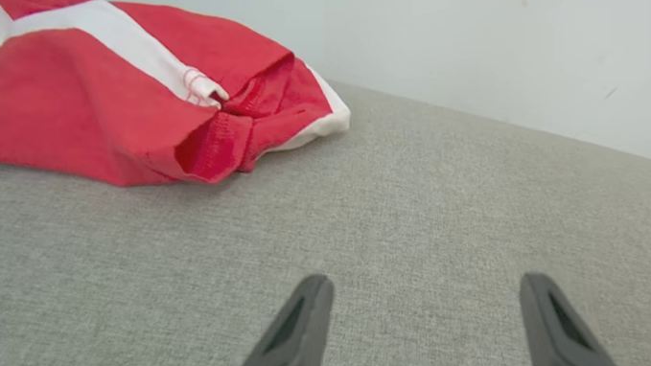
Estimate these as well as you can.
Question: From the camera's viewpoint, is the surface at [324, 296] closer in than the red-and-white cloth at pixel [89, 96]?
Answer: Yes

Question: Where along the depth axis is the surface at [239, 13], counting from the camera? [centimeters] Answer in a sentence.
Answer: The camera sees the surface at [239, 13] at a depth of 59.4cm.

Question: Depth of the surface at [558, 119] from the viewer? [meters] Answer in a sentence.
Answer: The surface at [558, 119] lies at roughly 0.594m from the camera.

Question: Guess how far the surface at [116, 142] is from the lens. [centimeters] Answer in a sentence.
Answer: The surface at [116, 142] lies at roughly 21.3cm from the camera.

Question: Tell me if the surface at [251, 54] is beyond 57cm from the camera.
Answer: No

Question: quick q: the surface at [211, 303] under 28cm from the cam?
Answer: Yes

